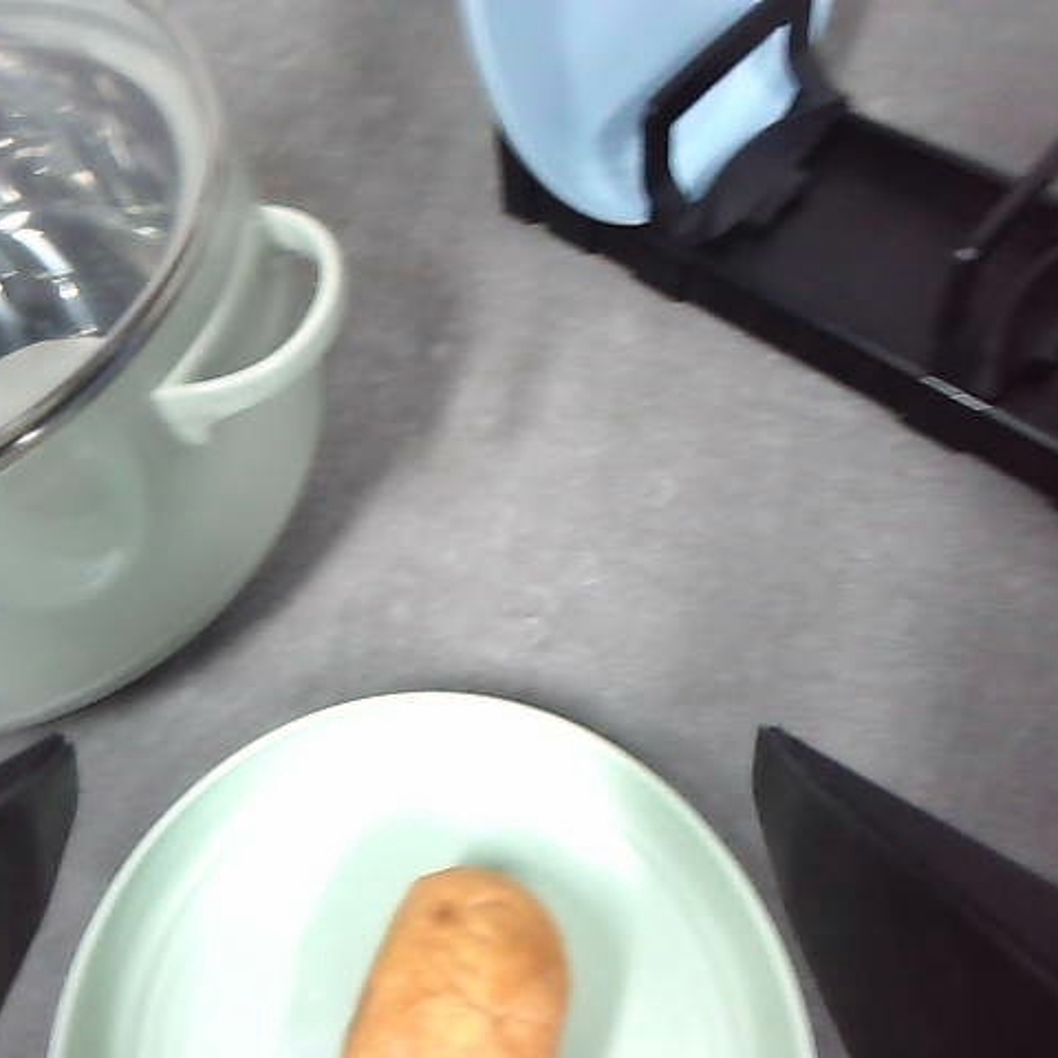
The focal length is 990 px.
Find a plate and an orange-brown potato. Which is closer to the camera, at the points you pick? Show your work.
Plate: at (232, 935), depth ≈ 30.3 cm
Orange-brown potato: at (468, 981), depth ≈ 24.2 cm
Depths: 24.2 < 30.3
Closer to the camera: orange-brown potato
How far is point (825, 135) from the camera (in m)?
0.43
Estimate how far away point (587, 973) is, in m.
0.29
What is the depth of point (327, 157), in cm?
49.1
